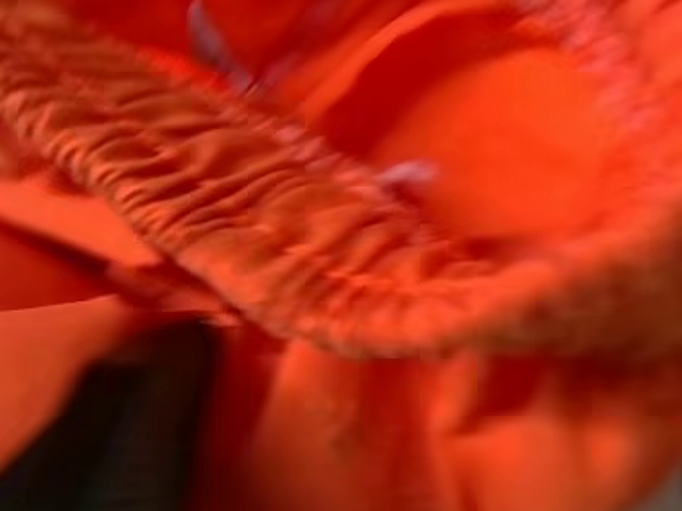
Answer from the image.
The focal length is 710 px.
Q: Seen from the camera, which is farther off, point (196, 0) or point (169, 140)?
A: point (196, 0)
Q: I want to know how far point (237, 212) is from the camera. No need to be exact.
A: 7 cm
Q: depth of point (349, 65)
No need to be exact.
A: 12 cm
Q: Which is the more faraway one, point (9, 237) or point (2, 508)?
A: point (9, 237)
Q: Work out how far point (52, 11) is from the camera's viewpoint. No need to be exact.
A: 8 cm
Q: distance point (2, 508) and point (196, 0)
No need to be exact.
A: 10 cm
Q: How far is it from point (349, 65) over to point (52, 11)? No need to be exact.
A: 5 cm
